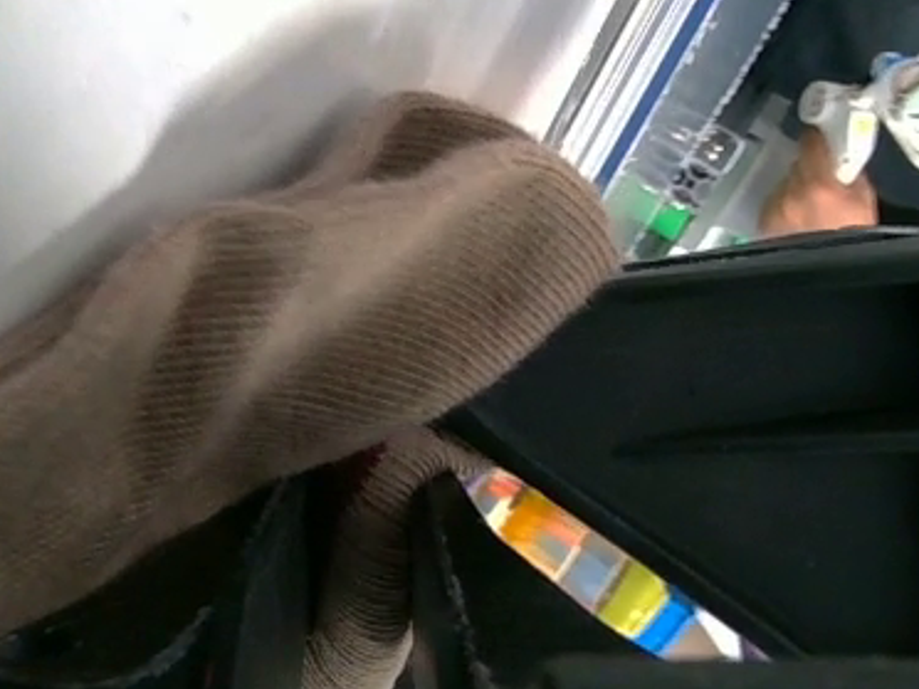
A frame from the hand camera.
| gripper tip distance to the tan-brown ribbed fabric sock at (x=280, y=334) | 6.3 cm |
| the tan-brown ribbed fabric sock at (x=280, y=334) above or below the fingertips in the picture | above |
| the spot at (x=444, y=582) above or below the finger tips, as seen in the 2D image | below |
